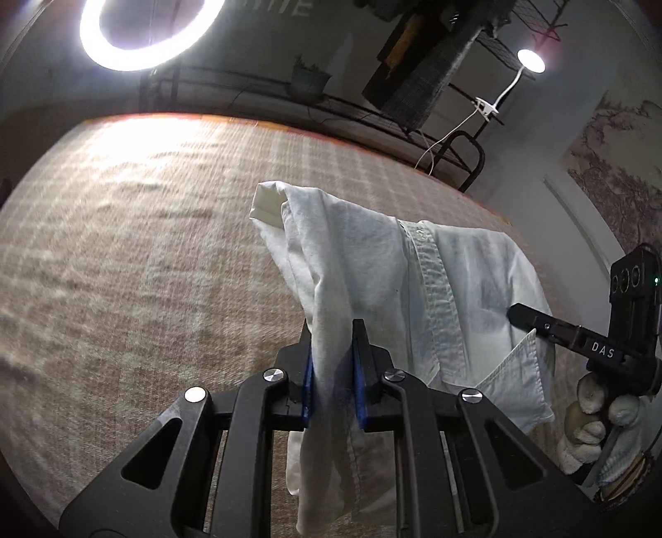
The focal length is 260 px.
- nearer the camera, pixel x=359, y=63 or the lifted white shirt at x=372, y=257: the lifted white shirt at x=372, y=257
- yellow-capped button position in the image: no yellow-capped button visible
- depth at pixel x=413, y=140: 977 mm
